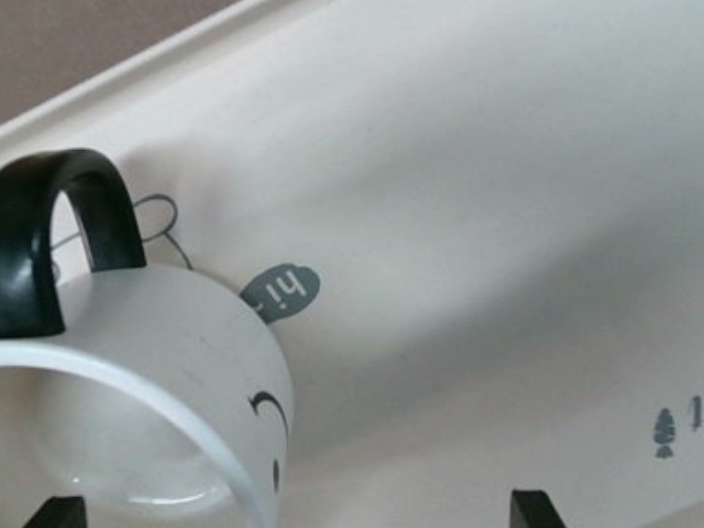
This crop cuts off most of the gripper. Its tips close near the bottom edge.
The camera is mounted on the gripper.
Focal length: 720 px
[request] which way in the cam pic up or down so the jaws face the cup at pixel <183, 362>
Use a full sentence.
[reply] In the camera picture, the vertical way to aim at the cup at pixel <183, 362> is up.
[request] How far back from the lens is the cup at pixel <183, 362>? (Unit: cm) Use a full sentence.
[reply] Along the camera's viewing axis, the cup at pixel <183, 362> is 15.1 centimeters out.
[request] how far sideways is the cup at pixel <183, 362> from the tool tip
(Unit: cm) Use a full sentence.
[reply] Laterally, the cup at pixel <183, 362> lies away from the gripper tips by 2.4 centimeters to the left.
